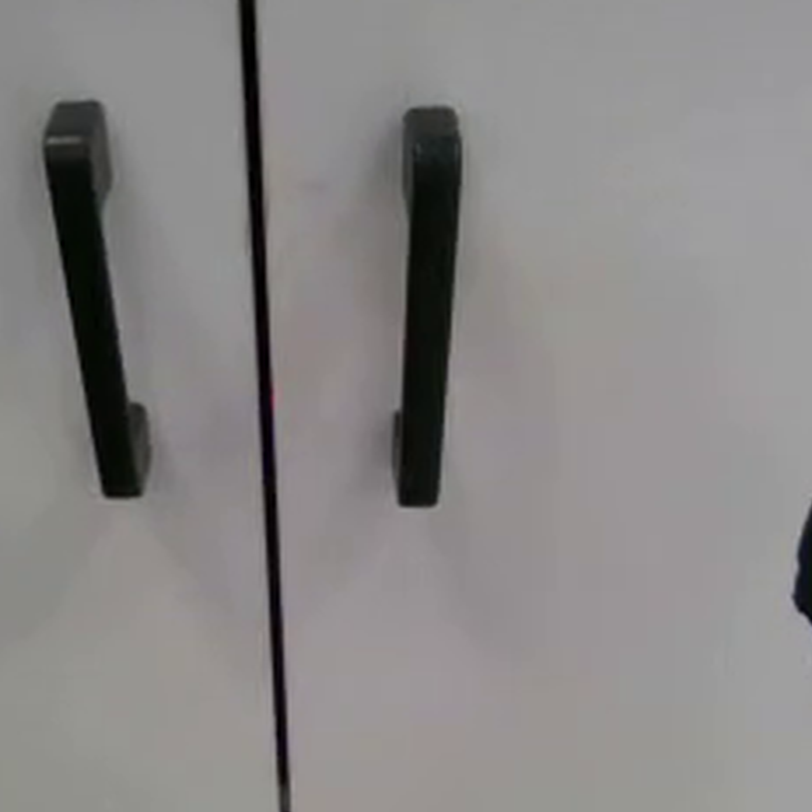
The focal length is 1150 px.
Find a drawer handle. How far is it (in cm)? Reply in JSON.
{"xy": [75, 141], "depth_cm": 22.6}
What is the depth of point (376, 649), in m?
0.336
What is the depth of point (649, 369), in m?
0.273
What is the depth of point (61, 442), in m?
0.292
